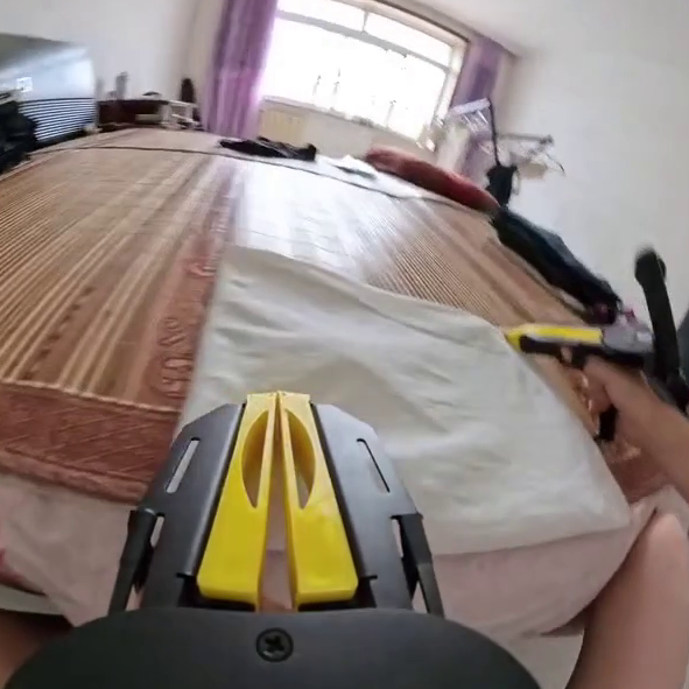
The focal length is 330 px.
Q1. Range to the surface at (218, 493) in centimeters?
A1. 7

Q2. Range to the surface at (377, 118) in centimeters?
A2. 403

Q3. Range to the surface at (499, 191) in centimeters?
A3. 295

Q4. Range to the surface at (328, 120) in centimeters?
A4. 395

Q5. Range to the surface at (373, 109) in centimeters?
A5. 395

